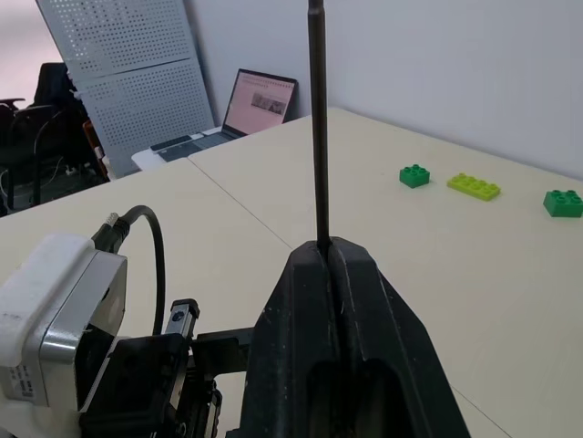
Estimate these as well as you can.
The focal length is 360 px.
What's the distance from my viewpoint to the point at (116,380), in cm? 13.5
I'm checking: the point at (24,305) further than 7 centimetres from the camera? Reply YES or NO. YES
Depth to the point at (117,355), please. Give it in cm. 14.4
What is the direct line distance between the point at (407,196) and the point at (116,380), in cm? 46.0
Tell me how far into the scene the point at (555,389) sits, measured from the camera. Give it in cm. 27.6
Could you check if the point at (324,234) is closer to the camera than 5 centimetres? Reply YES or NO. NO
